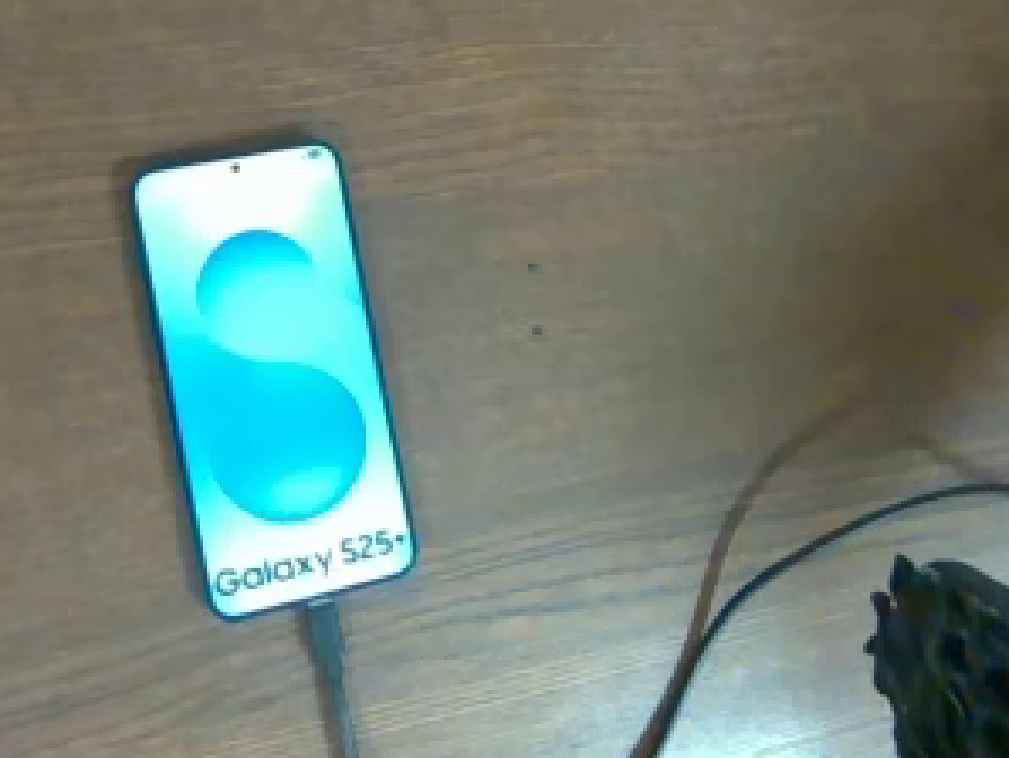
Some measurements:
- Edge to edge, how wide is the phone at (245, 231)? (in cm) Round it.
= 7
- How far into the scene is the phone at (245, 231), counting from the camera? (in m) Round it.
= 0.38
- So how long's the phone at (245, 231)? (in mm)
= 157
